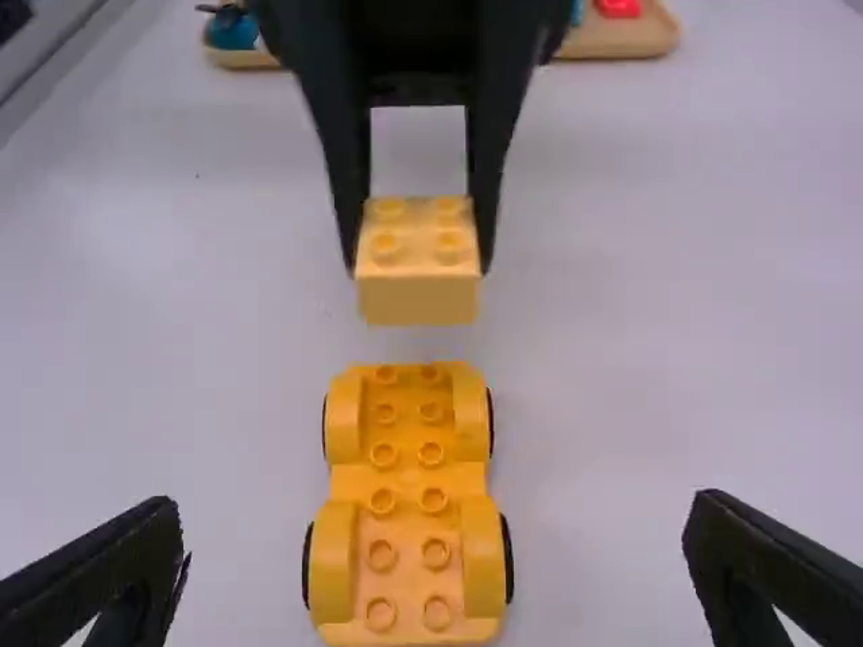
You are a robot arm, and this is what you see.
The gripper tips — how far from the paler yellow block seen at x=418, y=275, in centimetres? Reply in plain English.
Around 6.3 centimetres to the paler yellow block seen at x=418, y=275.
